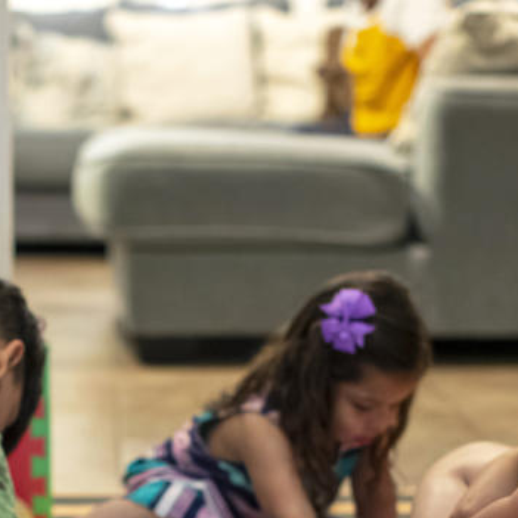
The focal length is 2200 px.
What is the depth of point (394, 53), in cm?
534.9
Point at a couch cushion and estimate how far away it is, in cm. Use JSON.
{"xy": [241, 189], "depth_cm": 471.8}
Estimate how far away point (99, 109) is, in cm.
655.2
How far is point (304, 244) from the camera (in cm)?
478.1
